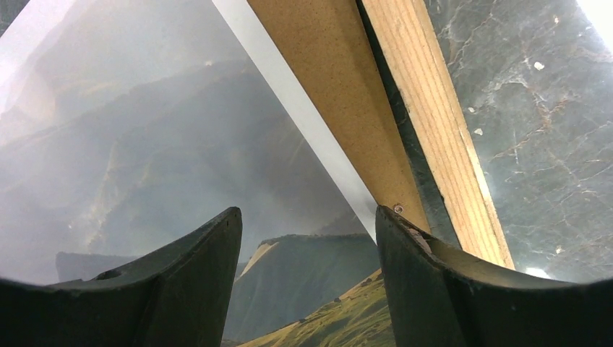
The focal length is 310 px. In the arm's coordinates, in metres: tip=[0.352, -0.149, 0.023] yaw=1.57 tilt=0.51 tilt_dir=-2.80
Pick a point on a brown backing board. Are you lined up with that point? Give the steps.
Brown backing board: pixel (314, 28)
Going straight down, the gripper lands at: (311, 201)
Gap right in the picture ≈ 0.002 m
Gap up in the picture ≈ 0.080 m
Picture right, in the arm's axes = (cos(yaw), sin(yaw)) = (cos(1.57), sin(1.57)) = (0.001, 1.000)
Picture up, in the arm's axes = (-sin(yaw), cos(yaw)) = (-1.000, 0.001)
Move = gap right * picture right + gap up * picture up = 0.002 * (0.001, 1.000) + 0.080 * (-1.000, 0.001) = (-0.080, 0.002) m
Target = tip + move = (0.352, -0.149) + (-0.080, 0.002) = (0.272, -0.147) m
Length of the move = sqrt((-0.080)^2 + 0.002^2) = 0.080 m
Lined up (within 0.02 m)? 0.080 >= 0.02, so no
